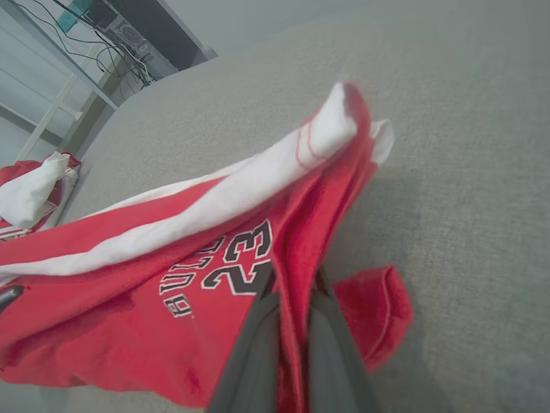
delta depth the point at (264,122) vs the point at (217,253)? A rough figure will do. Don't use digits. -> one hundred twelve millimetres
Check if the point at (479,209) is closer to camera than the point at (256,141). -> yes
Can you estimate how far the point at (11,141) is from the point at (256,141)? A rough figure will do. Don't use digits. -> two thousand three hundred thirteen millimetres
Straight-line distance, the point at (479,209) to the point at (18,323)? A rough figure will do. Don't use digits. -> two hundred seventy-one millimetres
From this vantage point, how far off is the point at (527,218)? A rough figure will do. Don't use digits. -> one hundred five millimetres
What distance separates the point at (11,141) from the camera? A rough figure will do. Don't use digits. -> one thousand eight hundred thirty-seven millimetres
I need the actual distance from the point at (264,122) to the point at (217,253), not the on-screen one. A rough figure will do. Don't use digits. -> one hundred forty-five millimetres
